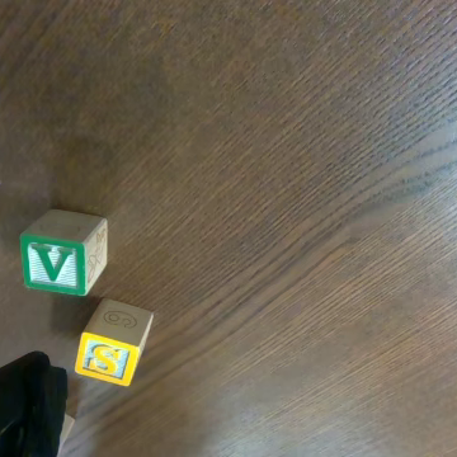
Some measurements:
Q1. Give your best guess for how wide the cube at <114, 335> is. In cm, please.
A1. I'd estimate 3.1 cm.

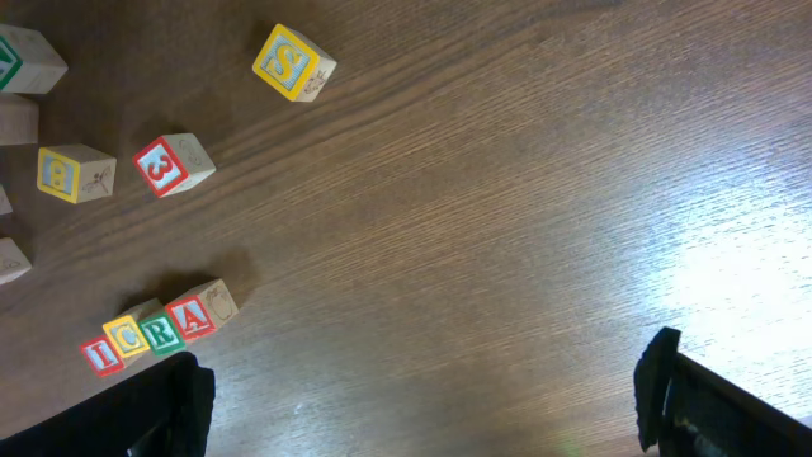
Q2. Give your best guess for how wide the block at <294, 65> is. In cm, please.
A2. I'd estimate 3.9 cm.

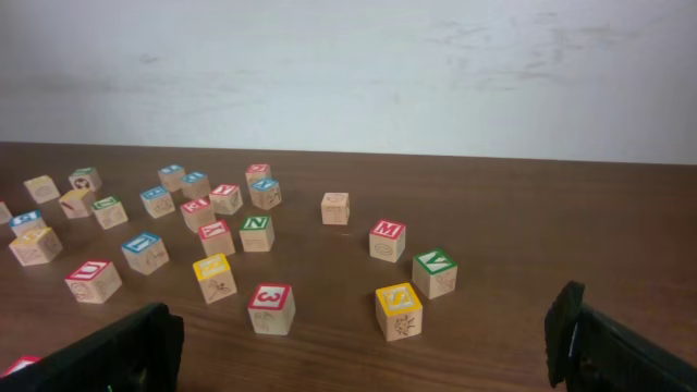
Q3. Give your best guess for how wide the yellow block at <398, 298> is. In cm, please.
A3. I'd estimate 3.0 cm.

